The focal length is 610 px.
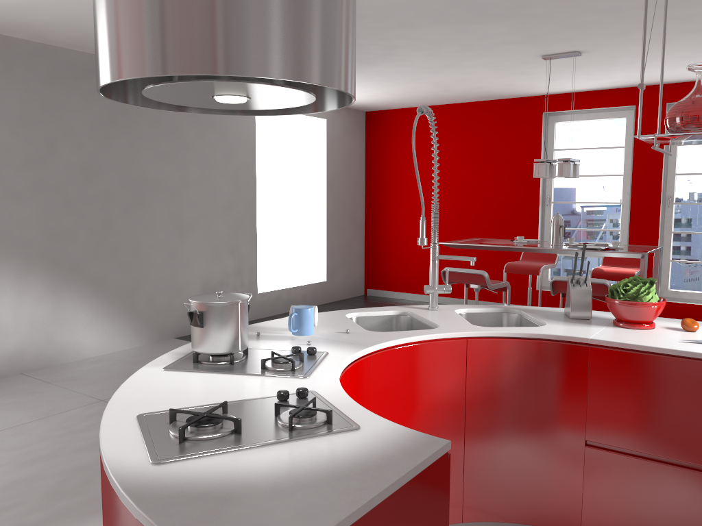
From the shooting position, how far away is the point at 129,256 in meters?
5.57

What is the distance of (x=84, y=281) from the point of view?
17.1 feet

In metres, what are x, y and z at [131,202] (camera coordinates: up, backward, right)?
(0.55, -5.54, -2.00)

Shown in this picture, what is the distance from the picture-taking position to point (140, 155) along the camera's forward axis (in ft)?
18.3

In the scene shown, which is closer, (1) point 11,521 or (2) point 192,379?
(2) point 192,379

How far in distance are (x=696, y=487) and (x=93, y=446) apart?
2.97 m

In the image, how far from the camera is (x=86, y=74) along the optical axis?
5.10 metres

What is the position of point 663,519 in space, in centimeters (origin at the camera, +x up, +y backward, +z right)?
(-92, -218, 112)

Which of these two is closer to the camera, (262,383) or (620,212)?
(262,383)

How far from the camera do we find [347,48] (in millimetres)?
1450

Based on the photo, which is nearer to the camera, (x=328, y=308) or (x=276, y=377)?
(x=276, y=377)

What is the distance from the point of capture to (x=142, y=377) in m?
1.75

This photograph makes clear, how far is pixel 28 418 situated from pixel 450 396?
2878mm

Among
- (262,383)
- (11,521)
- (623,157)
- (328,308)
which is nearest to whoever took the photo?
(262,383)

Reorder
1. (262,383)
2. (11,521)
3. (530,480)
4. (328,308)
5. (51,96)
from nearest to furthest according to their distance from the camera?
1. (262,383)
2. (530,480)
3. (11,521)
4. (51,96)
5. (328,308)

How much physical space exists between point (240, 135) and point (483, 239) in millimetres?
2829

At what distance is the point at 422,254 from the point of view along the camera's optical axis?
8.20m

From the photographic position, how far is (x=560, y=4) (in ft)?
12.4

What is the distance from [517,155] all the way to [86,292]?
502cm

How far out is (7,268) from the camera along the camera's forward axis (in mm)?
4684

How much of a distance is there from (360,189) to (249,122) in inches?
90.3

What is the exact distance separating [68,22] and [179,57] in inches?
142

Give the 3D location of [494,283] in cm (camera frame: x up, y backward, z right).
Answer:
(-16, -473, 112)
